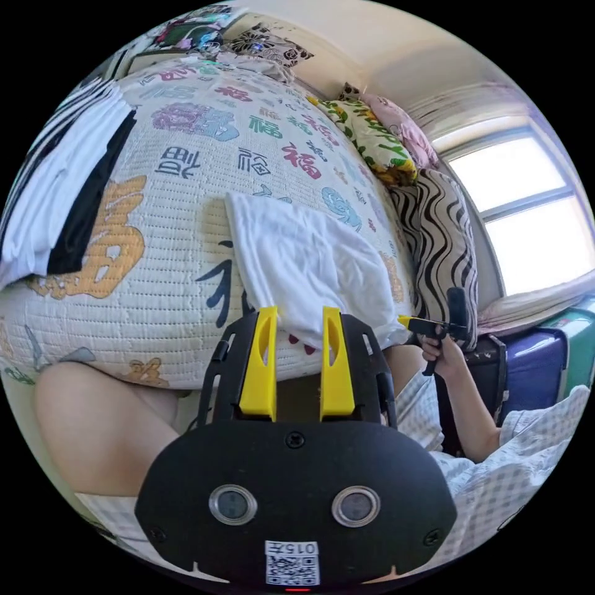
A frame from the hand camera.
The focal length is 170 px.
Which of these is closer to the viewer: the spot at [238, 174] or the spot at [344, 284]?
the spot at [238, 174]

Need to know the nearer one: the spot at [188, 377] or the spot at [199, 168].
the spot at [188, 377]

Calculate the distance from the spot at [225, 297] to the spot at [188, 377]. (in inches)
about 3.7 inches

How distant is the spot at [253, 221] from the spot at [344, 284] in inches?
about 7.5 inches

